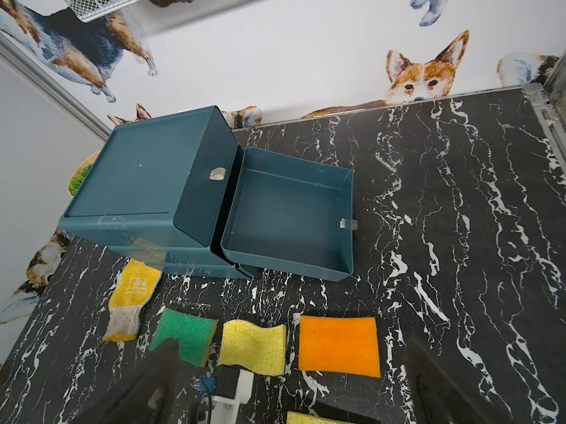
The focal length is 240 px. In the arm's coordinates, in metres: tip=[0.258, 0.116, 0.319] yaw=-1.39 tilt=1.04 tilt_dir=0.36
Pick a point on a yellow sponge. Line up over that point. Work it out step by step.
Yellow sponge: at (254, 346)
Where the gripper would land: (355, 365)
Error right in the image ≈ -0.155 m
Error up in the image ≈ 0.024 m
Image right, in the arm's axes = (cos(yaw), sin(yaw)) = (cos(-1.39), sin(-1.39)) = (0.180, -0.984)
Image up, in the arm's axes = (-sin(yaw), cos(yaw)) = (0.984, 0.180)
Move = error right * image right + error up * image up = -0.155 * (0.180, -0.984) + 0.024 * (0.984, 0.180) = (-0.004, 0.157) m
Goal = tip + move = (0.258, 0.116) + (-0.004, 0.157) = (0.254, 0.273) m
Length of the move = sqrt((-0.004)^2 + 0.157^2) = 0.157 m
Already lined up (within 0.02 m)? 0.157 >= 0.02, so no
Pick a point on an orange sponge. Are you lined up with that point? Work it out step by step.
Orange sponge: at (339, 342)
Where the gripper would land: (355, 365)
Error right in the image ≈ -0.020 m
Error up in the image ≈ 0.027 m
Image right, in the arm's axes = (cos(yaw), sin(yaw)) = (cos(-1.39), sin(-1.39)) = (0.180, -0.984)
Image up, in the arm's axes = (-sin(yaw), cos(yaw)) = (0.984, 0.180)
Move = error right * image right + error up * image up = -0.020 * (0.180, -0.984) + 0.027 * (0.984, 0.180) = (0.023, 0.025) m
Goal = tip + move = (0.258, 0.116) + (0.023, 0.025) = (0.281, 0.141) m
Length of the move = sqrt(0.023^2 + 0.025^2) = 0.034 m
Lined up (within 0.02 m)? 0.034 >= 0.02, so no
